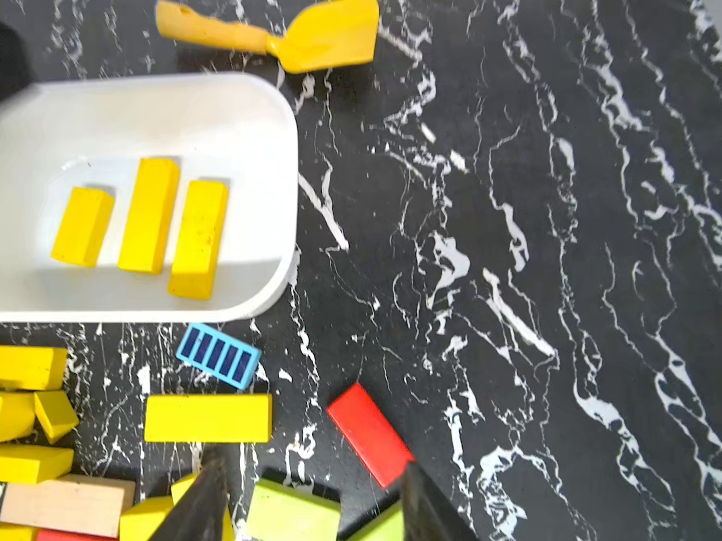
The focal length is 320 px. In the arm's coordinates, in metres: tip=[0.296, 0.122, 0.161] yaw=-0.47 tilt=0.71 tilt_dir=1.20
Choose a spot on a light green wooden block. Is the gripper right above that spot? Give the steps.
Light green wooden block: at (292, 516)
Where the gripper would land: (332, 421)
Offset right in the image ≈ -0.027 m
Offset up in the image ≈ -0.057 m
Image right, in the arm's axes = (cos(yaw), sin(yaw)) = (cos(-0.47), sin(-0.47)) = (0.892, -0.453)
Image up, in the arm's axes = (-sin(yaw), cos(yaw)) = (0.453, 0.892)
Move = offset right × image right + offset up × image up = -0.027 × (0.892, -0.453) + (-0.057) × (0.453, 0.892) = (-0.050, -0.039) m
New position = tip + move = (0.296, 0.122) + (-0.050, -0.039) = (0.246, 0.083) m
Distance to move = √((-0.050)² + (-0.039)²) = 0.063 m
Lined up (within 0.02 m)? 0.063 ≥ 0.02, so no
